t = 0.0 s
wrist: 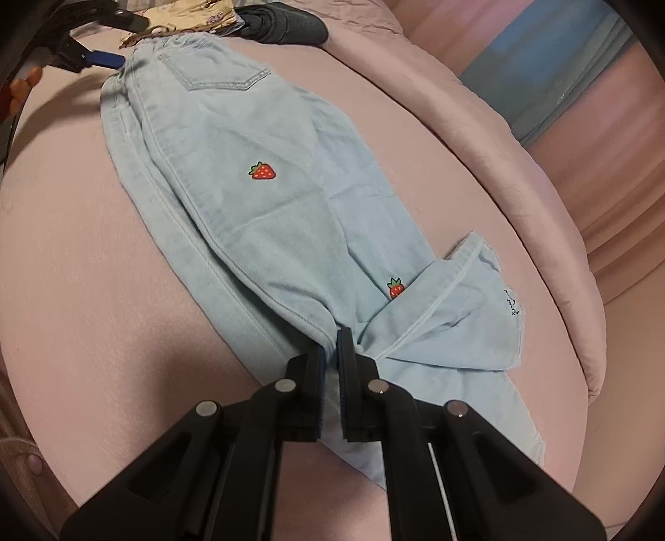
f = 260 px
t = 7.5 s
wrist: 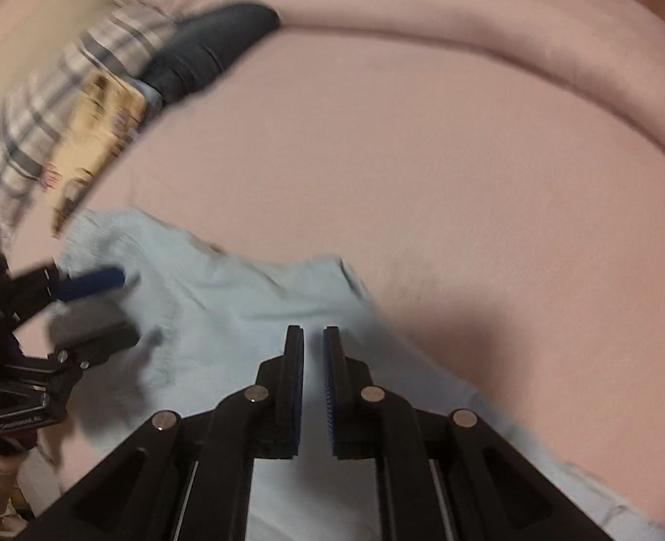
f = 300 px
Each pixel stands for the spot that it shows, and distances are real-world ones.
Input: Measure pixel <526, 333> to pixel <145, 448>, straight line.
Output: approximately 7.0 in
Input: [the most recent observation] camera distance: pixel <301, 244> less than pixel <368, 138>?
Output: yep
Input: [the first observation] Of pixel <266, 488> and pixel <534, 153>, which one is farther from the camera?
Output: pixel <534, 153>
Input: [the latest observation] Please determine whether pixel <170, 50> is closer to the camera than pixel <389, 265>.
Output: nope
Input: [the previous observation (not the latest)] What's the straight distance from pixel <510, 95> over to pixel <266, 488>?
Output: approximately 52.7 in
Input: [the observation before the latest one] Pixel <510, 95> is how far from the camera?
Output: approximately 27.4 in
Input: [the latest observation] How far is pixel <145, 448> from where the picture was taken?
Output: approximately 2.0 in
